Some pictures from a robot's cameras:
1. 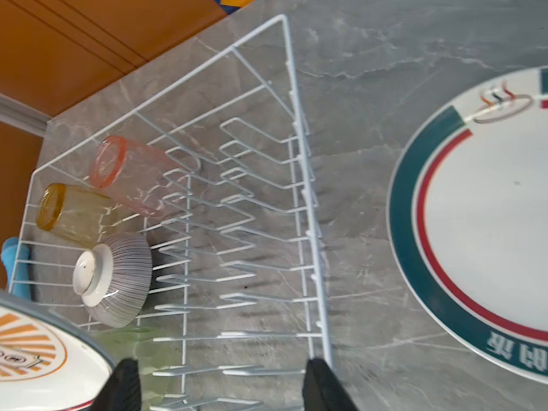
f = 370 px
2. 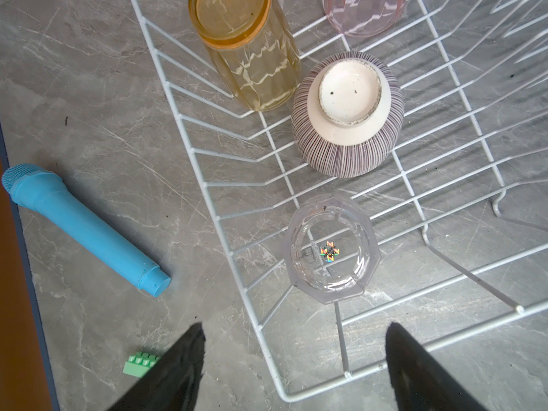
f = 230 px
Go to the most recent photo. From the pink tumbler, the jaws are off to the left as seen in the photo.
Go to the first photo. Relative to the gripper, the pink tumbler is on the left.
